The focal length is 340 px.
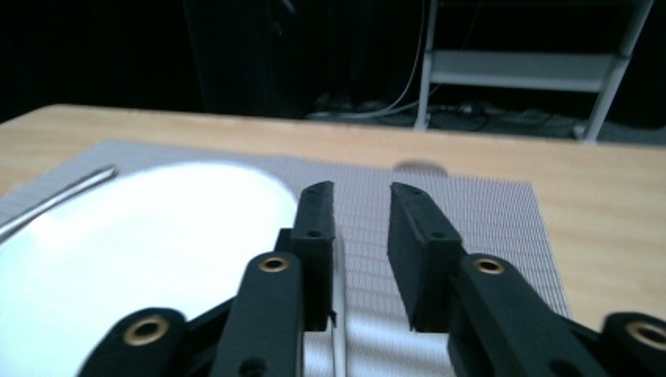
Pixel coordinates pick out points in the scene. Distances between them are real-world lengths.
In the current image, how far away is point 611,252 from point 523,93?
181.1cm

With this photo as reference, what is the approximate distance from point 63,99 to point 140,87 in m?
0.253

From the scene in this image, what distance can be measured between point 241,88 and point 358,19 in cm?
74.4

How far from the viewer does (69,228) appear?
0.248m

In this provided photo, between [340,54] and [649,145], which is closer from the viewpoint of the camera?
[649,145]

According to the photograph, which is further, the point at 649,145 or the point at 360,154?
the point at 649,145

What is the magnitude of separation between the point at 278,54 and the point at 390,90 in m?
0.704

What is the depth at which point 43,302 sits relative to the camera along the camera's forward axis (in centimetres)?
20.2

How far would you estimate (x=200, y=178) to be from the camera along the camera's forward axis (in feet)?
0.934

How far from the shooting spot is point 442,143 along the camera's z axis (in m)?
0.335

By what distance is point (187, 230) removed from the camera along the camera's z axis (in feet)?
0.807

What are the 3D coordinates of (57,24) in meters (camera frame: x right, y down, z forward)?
(-0.891, -0.531, 1.098)

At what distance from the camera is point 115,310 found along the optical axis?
0.195 meters

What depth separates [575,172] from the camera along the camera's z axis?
0.281 m

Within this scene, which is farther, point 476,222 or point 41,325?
point 476,222

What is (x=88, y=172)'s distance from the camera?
0.334 metres

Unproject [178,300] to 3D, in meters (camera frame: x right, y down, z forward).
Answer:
(-0.089, 0.065, 0.197)

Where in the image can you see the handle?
(338, 313)
